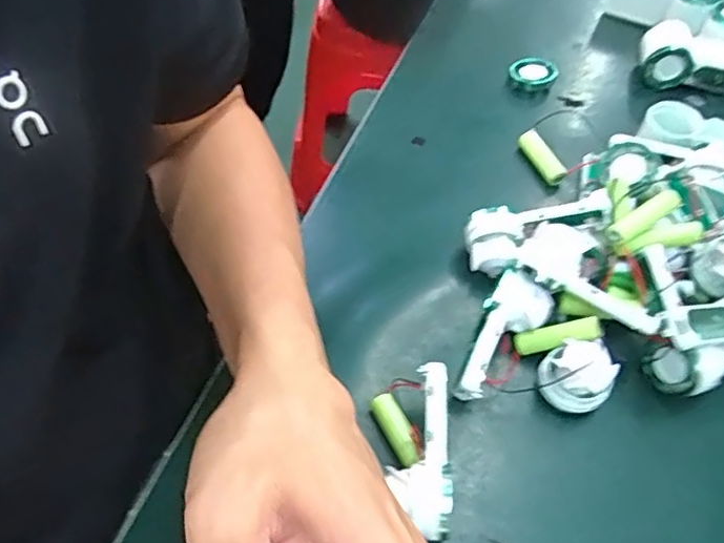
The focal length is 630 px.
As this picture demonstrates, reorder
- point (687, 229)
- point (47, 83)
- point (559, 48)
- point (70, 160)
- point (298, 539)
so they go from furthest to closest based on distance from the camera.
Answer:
point (559, 48) > point (687, 229) > point (70, 160) > point (47, 83) > point (298, 539)

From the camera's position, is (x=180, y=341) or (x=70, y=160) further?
(x=180, y=341)

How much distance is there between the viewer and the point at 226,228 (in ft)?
1.085

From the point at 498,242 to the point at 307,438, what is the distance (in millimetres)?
264

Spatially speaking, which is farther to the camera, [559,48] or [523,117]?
[559,48]

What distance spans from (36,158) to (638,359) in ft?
1.215

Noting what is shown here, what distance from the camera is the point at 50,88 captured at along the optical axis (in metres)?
0.240

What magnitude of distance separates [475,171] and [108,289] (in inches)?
13.23

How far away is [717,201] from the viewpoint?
1.533 ft

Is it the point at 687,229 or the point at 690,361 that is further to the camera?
the point at 687,229

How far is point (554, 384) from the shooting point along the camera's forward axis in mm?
384

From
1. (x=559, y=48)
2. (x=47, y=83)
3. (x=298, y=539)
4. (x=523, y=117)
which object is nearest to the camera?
(x=298, y=539)

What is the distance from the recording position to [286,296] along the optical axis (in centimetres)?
28.3

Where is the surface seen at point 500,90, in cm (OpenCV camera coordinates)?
(13.1, -17.0, 61.9)

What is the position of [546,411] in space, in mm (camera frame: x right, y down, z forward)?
(117, 89, 398)

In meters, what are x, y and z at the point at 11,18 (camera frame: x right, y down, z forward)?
(-0.121, -0.087, 0.218)

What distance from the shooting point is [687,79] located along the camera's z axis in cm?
61.2

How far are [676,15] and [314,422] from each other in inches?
24.29

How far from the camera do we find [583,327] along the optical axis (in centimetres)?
40.0

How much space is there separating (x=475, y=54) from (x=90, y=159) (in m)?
0.476

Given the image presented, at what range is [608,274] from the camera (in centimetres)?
43.9

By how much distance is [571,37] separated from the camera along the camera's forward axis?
672 millimetres

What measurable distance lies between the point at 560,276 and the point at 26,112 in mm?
312
